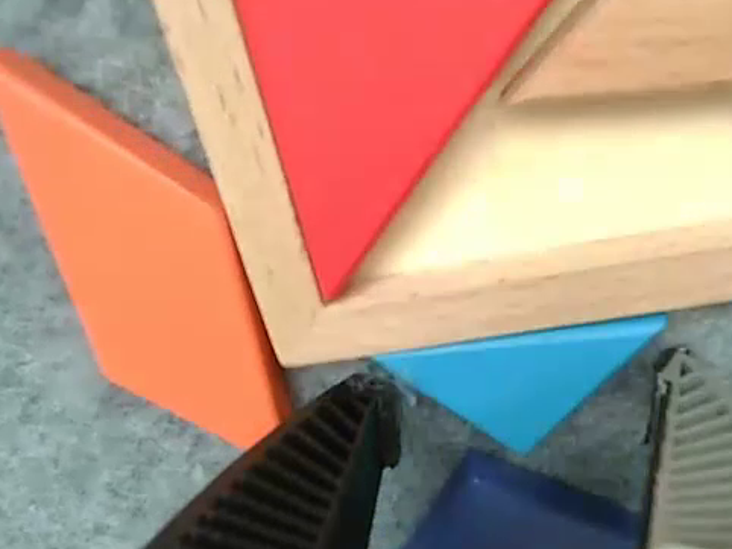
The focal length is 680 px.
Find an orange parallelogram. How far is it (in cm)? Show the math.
Location: (126, 238)
Edge pixels: (80, 88), (218, 434)
Apparent span = sqrt((218 - 80)^2 + (434 - 88)^2) = 373 px
True span: about 5.6 cm
Distance from the camera = focal length * true span / apparent span = 680 * 5.6 / 373 = 10.2 cm
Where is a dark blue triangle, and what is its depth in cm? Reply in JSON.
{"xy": [504, 533], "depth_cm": 12.5}
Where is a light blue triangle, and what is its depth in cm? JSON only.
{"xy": [521, 374], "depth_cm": 11.0}
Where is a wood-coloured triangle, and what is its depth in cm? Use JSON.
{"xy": [703, 23], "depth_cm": 8.5}
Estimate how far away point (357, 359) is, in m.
0.117
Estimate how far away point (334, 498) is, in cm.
9.4
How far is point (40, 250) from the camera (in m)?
0.108
